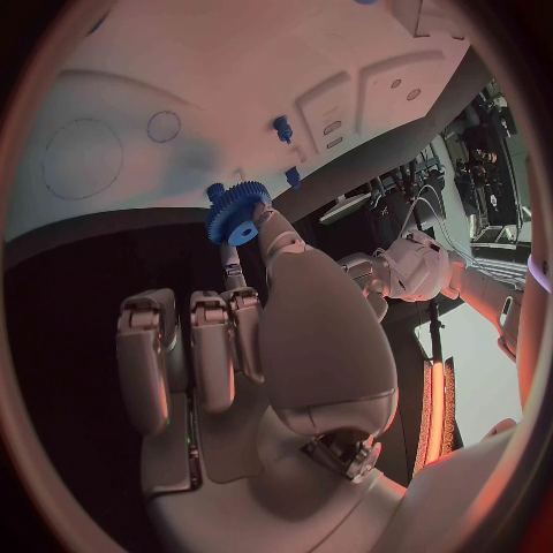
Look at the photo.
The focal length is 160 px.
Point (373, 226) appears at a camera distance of 196 centimetres.
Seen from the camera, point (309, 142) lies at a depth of 17 centimetres.
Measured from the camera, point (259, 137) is 13 centimetres away.
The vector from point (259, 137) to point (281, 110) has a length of 3 centimetres.
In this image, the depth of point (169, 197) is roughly 14 centimetres.
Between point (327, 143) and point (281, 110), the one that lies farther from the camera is point (327, 143).
